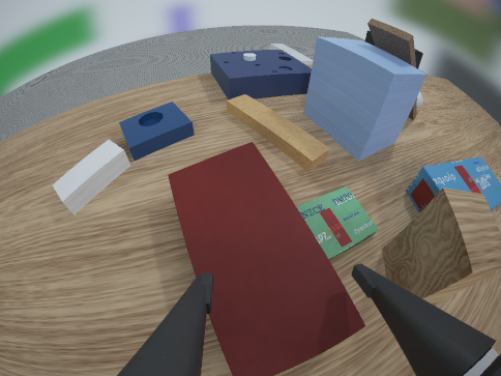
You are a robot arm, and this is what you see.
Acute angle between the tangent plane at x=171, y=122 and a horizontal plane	0°
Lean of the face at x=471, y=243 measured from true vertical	89°
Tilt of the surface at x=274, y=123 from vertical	90°
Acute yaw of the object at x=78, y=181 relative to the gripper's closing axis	55°
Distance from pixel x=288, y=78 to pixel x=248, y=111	4.2 in
